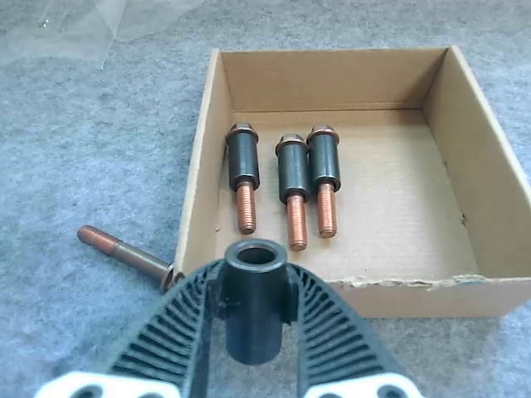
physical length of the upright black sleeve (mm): 41
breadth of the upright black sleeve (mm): 23
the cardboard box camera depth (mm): 247
